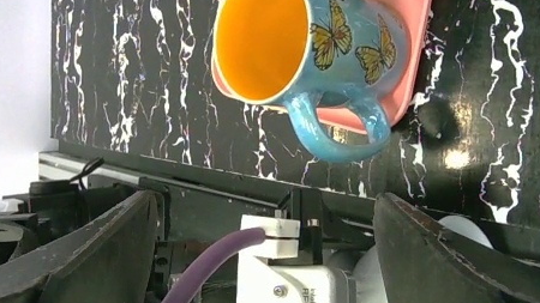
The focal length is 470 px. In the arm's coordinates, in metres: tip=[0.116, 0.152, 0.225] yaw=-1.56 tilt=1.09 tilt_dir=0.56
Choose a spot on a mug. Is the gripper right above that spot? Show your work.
Mug: pixel (345, 58)
Where the gripper would land: (505, 168)
Offset right in the picture ≈ -0.061 m
Offset up in the picture ≈ 0.068 m
Picture right, in the arm's axes = (cos(yaw), sin(yaw)) = (cos(-1.56), sin(-1.56)) = (0.011, -1.000)
Picture up, in the arm's axes = (-sin(yaw), cos(yaw)) = (1.000, 0.011)
Move = offset right × picture right + offset up × picture up = -0.061 × (0.011, -1.000) + 0.068 × (1.000, 0.011) = (0.067, 0.062) m
Target = tip + move = (0.116, 0.152) + (0.067, 0.062) = (0.183, 0.214) m
Length of the move = √(0.067² + 0.062²) = 0.091 m
Lined up (within 0.02 m)? 0.091 ≥ 0.02, so no
